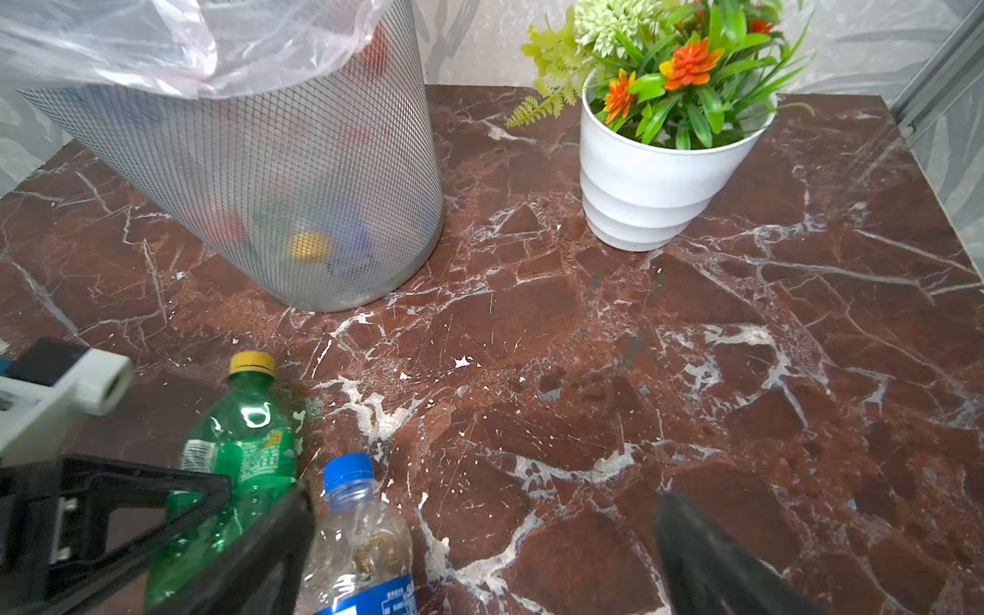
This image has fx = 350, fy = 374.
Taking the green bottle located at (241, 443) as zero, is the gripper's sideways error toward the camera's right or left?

right

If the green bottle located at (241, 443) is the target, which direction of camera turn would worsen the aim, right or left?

right

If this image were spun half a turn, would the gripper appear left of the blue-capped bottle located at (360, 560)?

yes

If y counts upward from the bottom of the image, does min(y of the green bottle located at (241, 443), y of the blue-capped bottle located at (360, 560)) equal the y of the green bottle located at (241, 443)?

no

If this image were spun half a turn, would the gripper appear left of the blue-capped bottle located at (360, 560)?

yes

